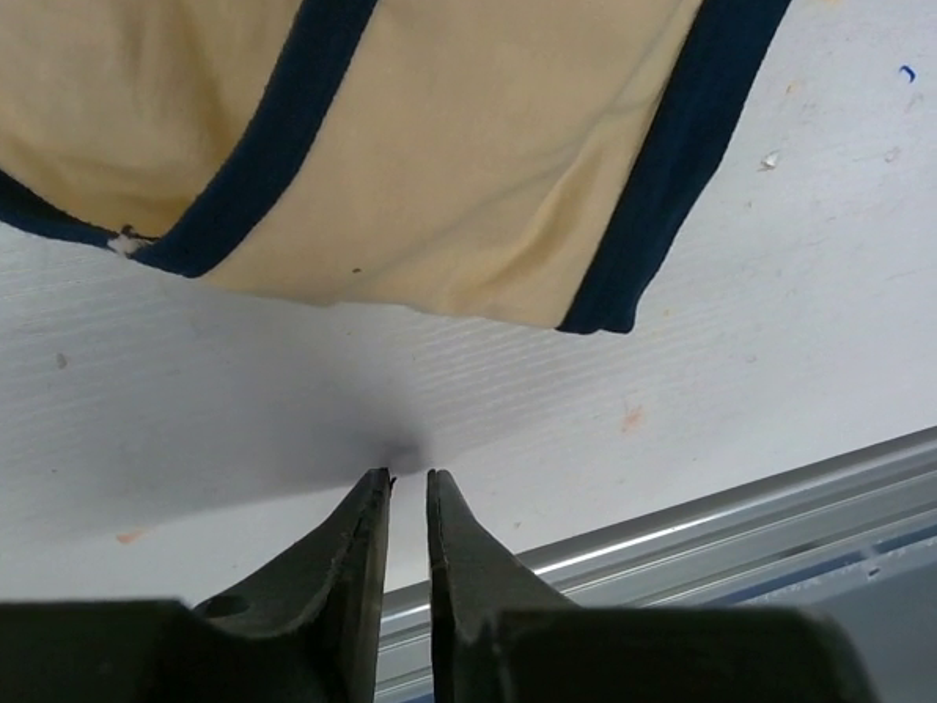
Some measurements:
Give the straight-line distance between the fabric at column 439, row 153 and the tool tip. The fingertips are 77 millimeters from the fabric.
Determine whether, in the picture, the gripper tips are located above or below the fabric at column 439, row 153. In the picture, the gripper tips are below the fabric at column 439, row 153.
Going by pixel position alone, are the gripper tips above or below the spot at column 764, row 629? The gripper tips appear above the spot at column 764, row 629 in the picture.
